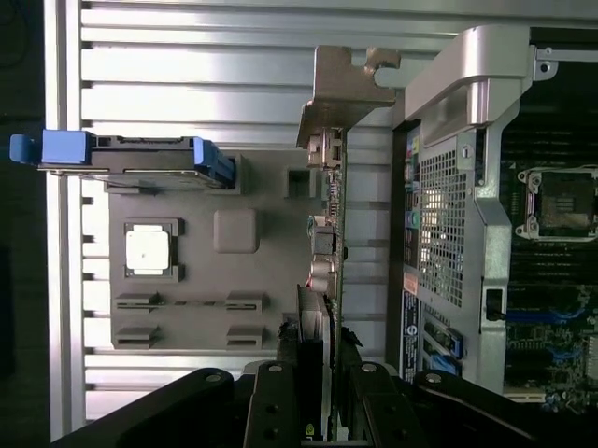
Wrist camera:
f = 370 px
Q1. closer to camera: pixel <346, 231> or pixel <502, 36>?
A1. pixel <502, 36>

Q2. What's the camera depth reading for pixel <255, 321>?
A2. 38.4 cm

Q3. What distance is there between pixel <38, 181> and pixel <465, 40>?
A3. 145.9 cm

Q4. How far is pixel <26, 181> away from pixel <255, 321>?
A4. 129.6 cm

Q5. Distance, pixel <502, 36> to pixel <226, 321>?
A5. 33.2 cm

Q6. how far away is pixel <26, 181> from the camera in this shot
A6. 127.3 cm

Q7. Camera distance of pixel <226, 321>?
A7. 38.1 cm

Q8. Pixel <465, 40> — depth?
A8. 22.3 cm

